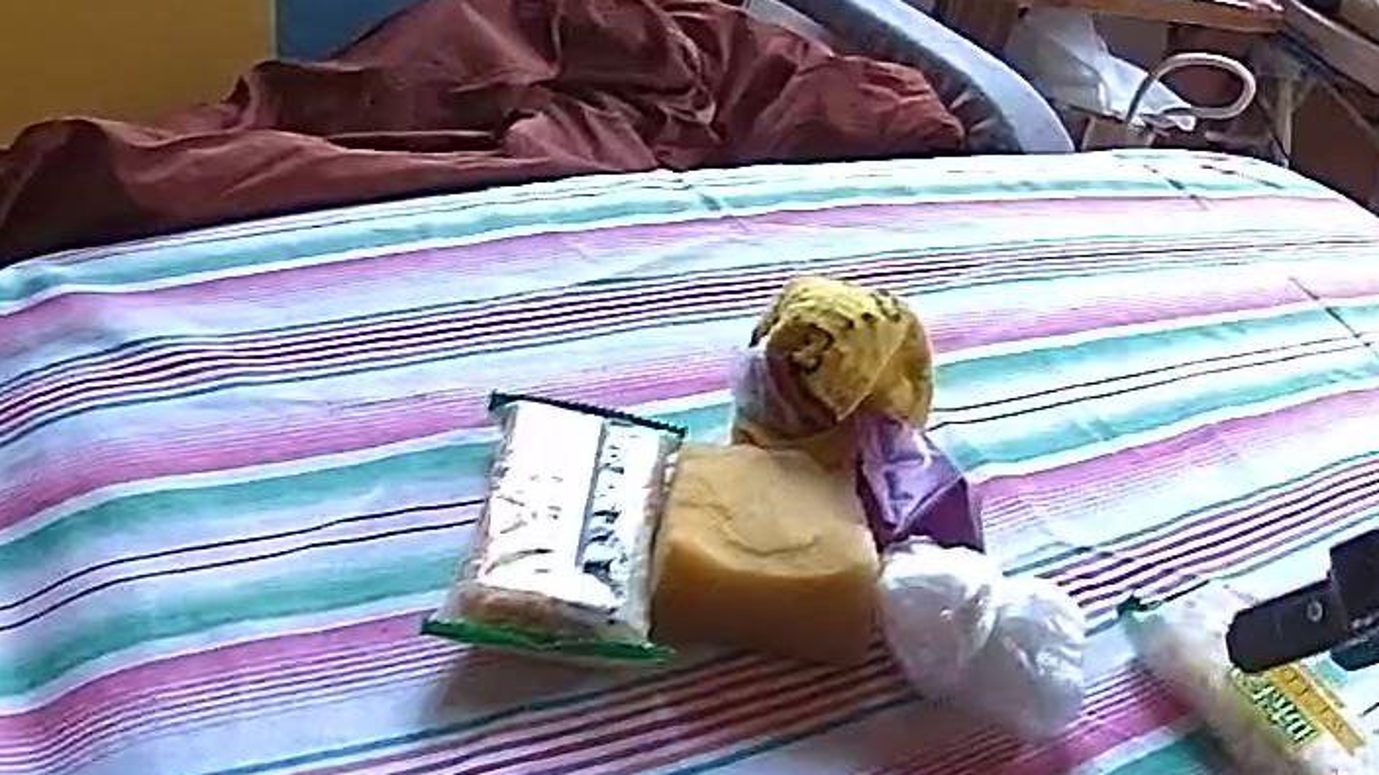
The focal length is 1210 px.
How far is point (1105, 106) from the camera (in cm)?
104.7
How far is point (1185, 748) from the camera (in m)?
0.314
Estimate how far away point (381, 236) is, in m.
0.466
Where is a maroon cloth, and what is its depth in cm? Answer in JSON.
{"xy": [526, 69], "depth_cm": 62.5}
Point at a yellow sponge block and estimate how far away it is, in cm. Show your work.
Location: (766, 538)
Edges: (661, 538), (877, 566)
Apparent size = sqrt((877 - 661)**2 + (566 - 538)**2) = 218 px
True size ~ 5.8 cm
Depth = focal length * true size / apparent size = 1210 * 5.8 / 218 = 32.2 cm
